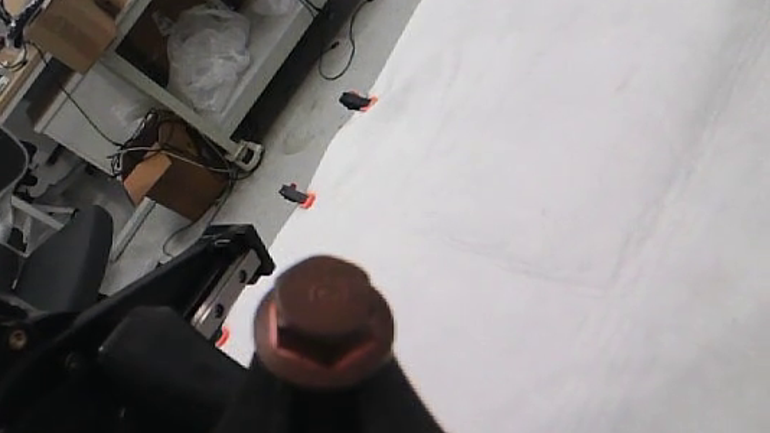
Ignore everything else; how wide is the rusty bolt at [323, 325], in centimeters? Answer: 2.0 cm
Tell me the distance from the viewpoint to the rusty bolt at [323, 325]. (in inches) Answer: Roughly 3.9 in from the viewpoint.
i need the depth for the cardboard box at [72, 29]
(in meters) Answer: The depth is 2.233 m.
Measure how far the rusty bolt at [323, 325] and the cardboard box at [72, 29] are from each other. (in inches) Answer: ~91.4 in
